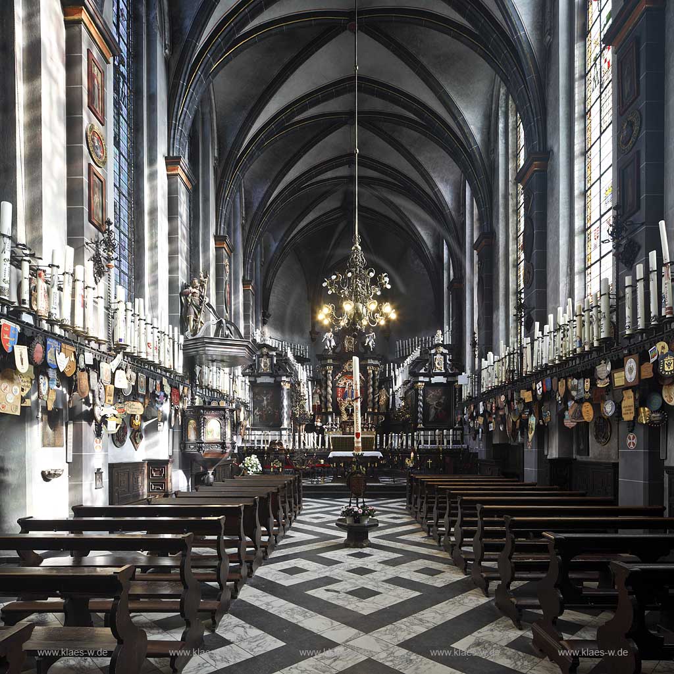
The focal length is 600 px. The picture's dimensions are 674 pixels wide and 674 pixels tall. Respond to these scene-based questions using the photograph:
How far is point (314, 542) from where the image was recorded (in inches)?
390

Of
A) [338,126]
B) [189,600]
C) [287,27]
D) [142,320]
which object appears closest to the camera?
[189,600]

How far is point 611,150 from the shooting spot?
11523 mm

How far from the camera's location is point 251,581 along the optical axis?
24.0 ft

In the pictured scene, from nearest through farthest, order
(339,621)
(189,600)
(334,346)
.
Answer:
(189,600)
(339,621)
(334,346)

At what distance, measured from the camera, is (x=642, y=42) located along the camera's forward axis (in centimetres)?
908

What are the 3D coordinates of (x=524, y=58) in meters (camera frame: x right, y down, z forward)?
(4.76, -7.08, 15.24)

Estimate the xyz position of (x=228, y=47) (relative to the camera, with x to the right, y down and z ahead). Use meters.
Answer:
(-3.15, -8.43, 17.45)

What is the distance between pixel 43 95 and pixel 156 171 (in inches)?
249

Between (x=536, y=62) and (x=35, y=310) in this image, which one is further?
(x=536, y=62)

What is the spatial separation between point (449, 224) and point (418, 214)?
5859mm

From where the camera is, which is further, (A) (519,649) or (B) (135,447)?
(B) (135,447)

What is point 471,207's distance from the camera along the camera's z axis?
79.6 ft

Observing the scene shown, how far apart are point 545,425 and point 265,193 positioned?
60.4 feet

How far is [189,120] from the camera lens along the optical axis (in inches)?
655

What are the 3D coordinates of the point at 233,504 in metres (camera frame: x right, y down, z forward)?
(-1.28, 2.07, 7.38)

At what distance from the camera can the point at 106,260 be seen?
10297 millimetres

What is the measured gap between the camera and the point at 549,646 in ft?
15.4

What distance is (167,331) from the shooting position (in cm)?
1430

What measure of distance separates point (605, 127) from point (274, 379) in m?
19.1

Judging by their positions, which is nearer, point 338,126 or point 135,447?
point 135,447

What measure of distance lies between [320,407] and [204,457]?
58.1 feet

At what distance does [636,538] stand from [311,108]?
2137 cm
